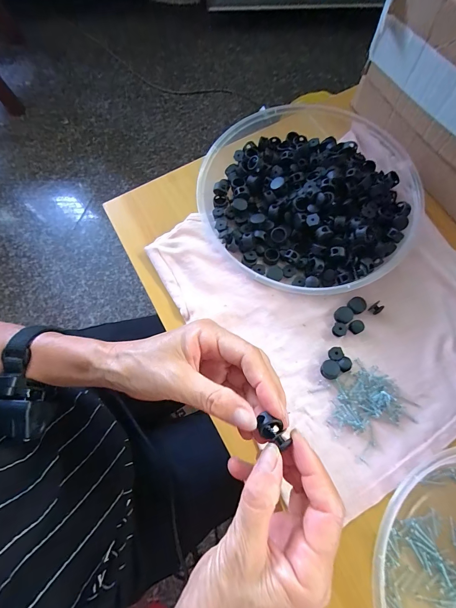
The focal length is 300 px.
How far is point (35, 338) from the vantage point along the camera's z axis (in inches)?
10.37

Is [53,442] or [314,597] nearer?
[314,597]

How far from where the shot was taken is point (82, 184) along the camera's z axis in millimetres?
1019

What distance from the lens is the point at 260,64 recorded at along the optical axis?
43.79 inches

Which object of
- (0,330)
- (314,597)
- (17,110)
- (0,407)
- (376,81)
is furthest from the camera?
(17,110)

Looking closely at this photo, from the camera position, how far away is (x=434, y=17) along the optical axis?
0.847 feet

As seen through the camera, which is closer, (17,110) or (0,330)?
(0,330)

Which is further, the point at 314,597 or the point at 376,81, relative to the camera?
the point at 376,81

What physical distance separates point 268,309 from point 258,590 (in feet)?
0.713

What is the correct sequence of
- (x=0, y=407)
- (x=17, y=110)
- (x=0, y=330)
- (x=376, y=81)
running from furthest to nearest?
(x=17, y=110) → (x=376, y=81) → (x=0, y=330) → (x=0, y=407)

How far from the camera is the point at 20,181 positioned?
1002mm

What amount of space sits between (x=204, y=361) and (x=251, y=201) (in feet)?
0.667

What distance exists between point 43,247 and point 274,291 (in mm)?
900

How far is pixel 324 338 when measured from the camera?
30.5cm

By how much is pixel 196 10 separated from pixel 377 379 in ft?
5.231

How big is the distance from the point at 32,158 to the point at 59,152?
0.318 ft

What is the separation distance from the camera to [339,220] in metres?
0.305

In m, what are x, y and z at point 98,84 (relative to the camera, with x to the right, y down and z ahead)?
(-0.494, -0.840, 1.136)

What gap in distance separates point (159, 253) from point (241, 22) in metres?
1.307

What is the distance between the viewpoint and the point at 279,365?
29.8 cm

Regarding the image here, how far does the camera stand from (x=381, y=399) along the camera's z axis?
27.6 centimetres

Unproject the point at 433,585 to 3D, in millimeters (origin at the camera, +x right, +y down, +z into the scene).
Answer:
(165, 225, 238)

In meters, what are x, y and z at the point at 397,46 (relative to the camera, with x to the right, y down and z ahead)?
(0.172, -0.259, 0.300)
